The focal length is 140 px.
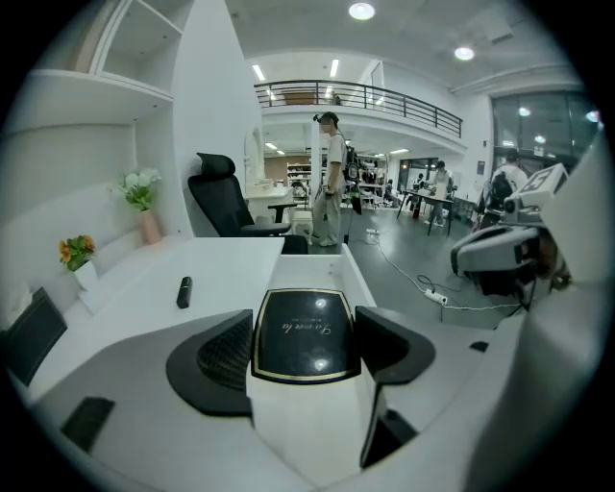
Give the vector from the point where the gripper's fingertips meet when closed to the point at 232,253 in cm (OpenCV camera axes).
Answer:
(-21.2, -2.3, 26.8)

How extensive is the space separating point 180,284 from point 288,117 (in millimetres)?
4396

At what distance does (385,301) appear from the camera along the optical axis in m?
1.153

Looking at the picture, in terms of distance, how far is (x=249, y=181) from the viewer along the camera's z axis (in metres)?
1.536

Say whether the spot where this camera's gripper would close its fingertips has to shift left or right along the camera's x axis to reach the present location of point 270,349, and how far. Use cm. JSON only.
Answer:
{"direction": "left", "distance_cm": 3.0}

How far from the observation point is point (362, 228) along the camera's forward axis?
2.836 metres

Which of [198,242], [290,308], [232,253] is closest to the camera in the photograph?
[290,308]

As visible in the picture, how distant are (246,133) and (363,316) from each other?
1936 mm

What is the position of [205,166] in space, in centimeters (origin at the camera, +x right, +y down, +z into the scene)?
(-56.0, -42.6, 66.1)

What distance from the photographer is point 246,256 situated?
364 millimetres

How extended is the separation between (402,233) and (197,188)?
10.385 feet

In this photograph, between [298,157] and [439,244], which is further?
[298,157]

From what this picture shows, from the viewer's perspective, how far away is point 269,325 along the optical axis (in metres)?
0.090

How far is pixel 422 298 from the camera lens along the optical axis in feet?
3.683

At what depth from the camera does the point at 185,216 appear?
1.419 ft

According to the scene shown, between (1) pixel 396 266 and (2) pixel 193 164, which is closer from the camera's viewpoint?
(2) pixel 193 164

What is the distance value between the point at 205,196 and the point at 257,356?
2.856 feet

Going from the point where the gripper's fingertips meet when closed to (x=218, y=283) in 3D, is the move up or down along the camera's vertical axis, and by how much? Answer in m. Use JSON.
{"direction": "down", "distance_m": 0.032}

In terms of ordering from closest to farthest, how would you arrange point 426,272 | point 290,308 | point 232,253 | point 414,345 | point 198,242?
point 414,345
point 290,308
point 232,253
point 198,242
point 426,272

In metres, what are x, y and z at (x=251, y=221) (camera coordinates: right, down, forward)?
(-0.439, -0.172, 1.133)

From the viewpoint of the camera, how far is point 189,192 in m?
0.657

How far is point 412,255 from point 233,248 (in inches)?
91.12

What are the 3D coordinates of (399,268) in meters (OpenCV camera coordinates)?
(1.157, 0.322, 1.574)

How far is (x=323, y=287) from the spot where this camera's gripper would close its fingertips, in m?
0.344

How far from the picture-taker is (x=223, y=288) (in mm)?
251

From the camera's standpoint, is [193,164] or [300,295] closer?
[300,295]

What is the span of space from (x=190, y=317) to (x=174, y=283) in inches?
4.88
